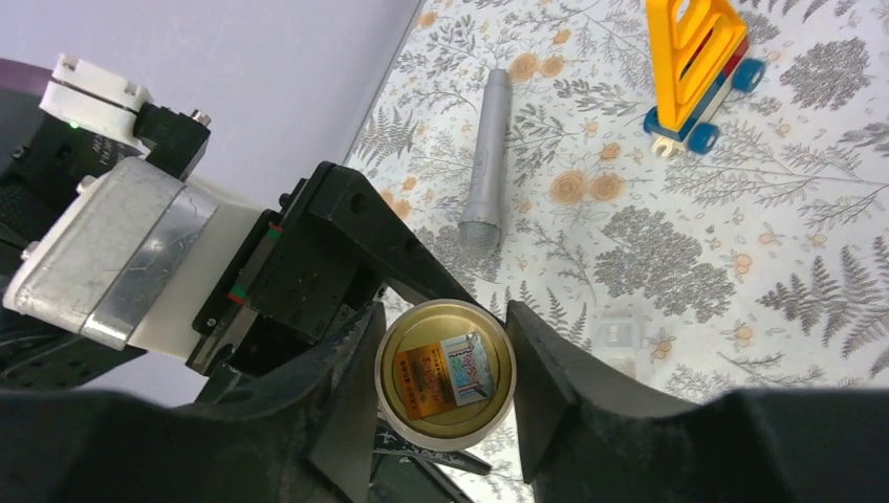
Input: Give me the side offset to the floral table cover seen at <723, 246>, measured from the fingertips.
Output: Just about 23.6 cm to the right.
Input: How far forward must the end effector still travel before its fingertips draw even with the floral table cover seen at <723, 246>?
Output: 17.2 cm from the fingertips.
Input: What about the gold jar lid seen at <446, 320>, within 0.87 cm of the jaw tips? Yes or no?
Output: no
